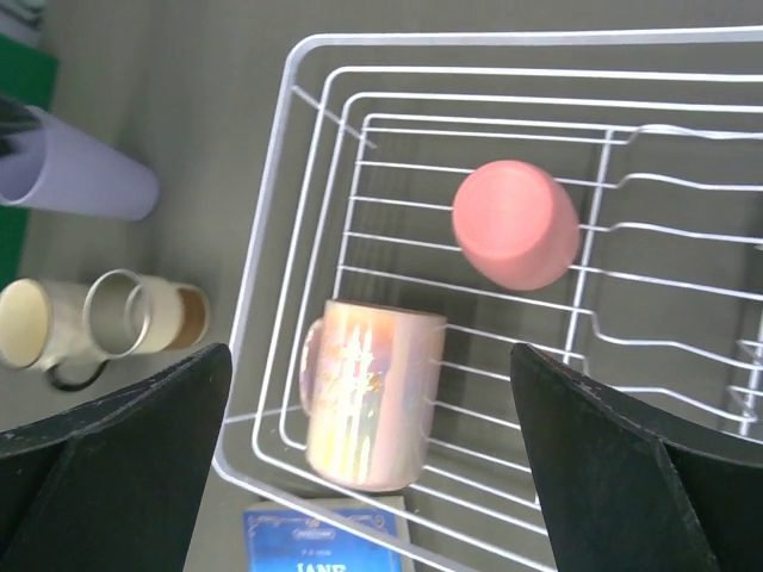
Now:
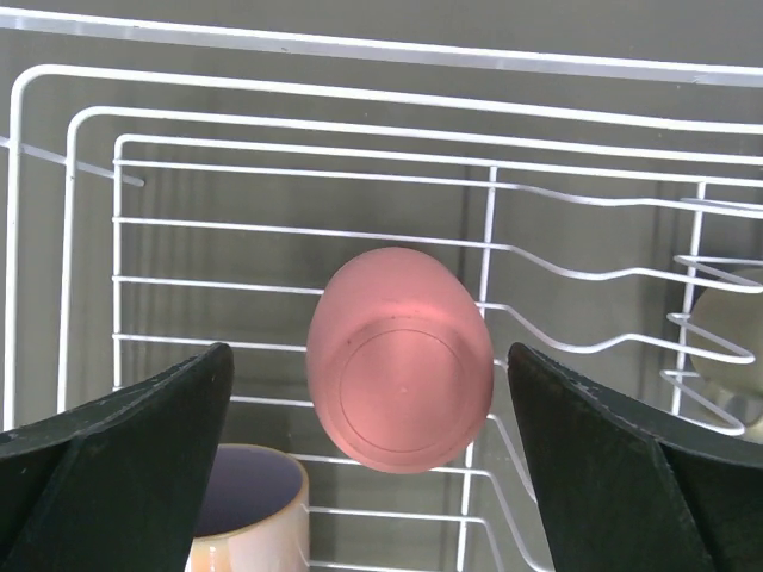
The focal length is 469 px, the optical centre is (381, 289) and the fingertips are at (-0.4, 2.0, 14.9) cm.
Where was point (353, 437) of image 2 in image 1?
[469, 232]
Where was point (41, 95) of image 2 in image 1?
[337, 84]
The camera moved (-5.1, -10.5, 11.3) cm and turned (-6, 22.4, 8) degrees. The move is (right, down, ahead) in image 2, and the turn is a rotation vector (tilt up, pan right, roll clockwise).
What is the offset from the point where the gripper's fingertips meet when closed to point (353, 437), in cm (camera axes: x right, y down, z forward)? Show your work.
In image 1: (469, 232)
Lens distortion: small
Corrected for the turn = (469, 232) rotated by (6, -22.4, -8) degrees = (271, 181)
Parallax in y = 181 − 437 = -256 px
Pixels from centre = 181 − 289 = -108 px
Depth = (focal length × move down − pixels from centre × move ahead) / parallax = (469 × (-10.5) − (-108) × 11.3) / (-256) = (-4924.5 − (-1220.4)) / (-256) = -3704.1 / (-256) = 14.5 cm
Right of the camera = (x − centre x) × depth / focal length = (353 − 381) × 14.5 / 469 = -0.9 cm
Down from the camera = (y − centre y) × depth / focal length = (437 − 289) × 14.5 / 469 = 4.6 cm
From the fingertips = (right, down, depth) − fingertips = (-0.9, 4.6, 14.5) − (-0.4, 2.0, 14.9) = (-0.5, 2.6, -0.4) cm
Between the fingers? maybe
